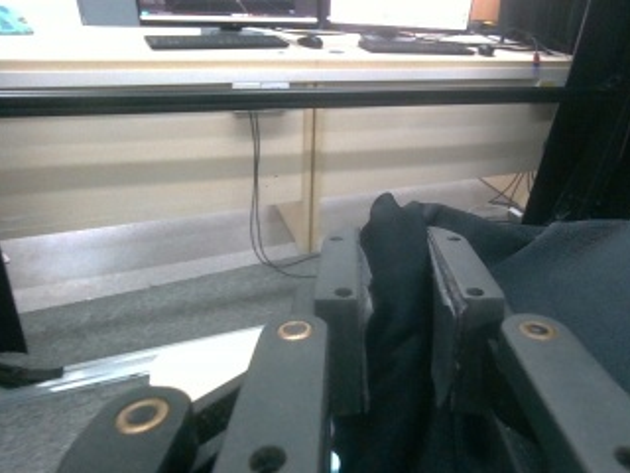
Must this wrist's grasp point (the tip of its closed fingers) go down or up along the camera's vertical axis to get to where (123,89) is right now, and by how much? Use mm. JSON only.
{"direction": "up", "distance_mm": 301}

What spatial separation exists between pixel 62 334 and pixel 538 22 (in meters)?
2.103

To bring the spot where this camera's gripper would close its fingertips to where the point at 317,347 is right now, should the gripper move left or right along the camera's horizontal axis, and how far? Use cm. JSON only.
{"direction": "left", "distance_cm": 1.9}

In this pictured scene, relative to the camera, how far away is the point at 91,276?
4.930 ft

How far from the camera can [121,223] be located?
53.18 inches

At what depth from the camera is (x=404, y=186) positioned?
1685 mm

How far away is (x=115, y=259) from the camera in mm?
1582

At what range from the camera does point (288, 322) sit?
0.074 meters

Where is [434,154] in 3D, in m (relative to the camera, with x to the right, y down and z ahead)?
(0.473, -0.323, 1.654)

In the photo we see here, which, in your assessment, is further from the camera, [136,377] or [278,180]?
[278,180]

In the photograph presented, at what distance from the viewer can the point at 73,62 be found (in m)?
1.074

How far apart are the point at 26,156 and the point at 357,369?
1.349 m

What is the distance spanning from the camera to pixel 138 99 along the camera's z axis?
33.89 inches

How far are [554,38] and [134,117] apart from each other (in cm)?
163.0

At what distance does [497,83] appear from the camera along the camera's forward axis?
1.503 metres

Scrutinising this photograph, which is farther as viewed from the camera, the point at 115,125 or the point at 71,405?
the point at 115,125

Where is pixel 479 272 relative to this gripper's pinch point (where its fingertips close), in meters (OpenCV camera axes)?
(0.014, 0.000, -0.029)

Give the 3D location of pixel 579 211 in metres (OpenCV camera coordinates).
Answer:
(0.924, -0.086, 1.411)

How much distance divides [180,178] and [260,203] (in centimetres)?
28.2

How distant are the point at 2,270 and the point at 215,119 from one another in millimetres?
643

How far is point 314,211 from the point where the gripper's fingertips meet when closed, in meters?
1.489

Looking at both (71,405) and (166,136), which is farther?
(166,136)

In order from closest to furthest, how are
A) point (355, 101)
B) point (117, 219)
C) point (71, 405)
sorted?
point (355, 101), point (71, 405), point (117, 219)

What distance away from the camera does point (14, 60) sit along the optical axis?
103.9 cm

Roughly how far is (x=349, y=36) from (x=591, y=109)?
0.881 m

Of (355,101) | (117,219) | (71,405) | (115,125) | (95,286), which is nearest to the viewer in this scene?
(355,101)

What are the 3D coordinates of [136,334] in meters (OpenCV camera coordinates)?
(-0.521, 0.288, 1.305)
